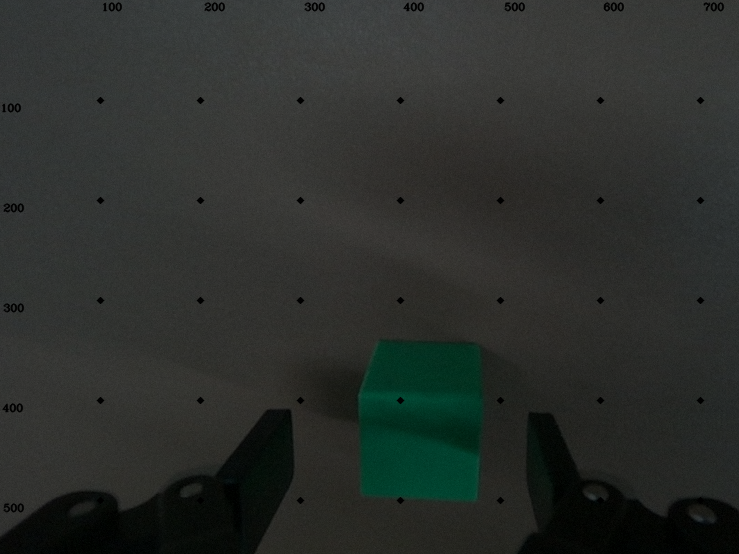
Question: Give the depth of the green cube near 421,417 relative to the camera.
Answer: About 138 mm.

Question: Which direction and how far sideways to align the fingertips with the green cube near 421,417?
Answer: Right 5 mm.

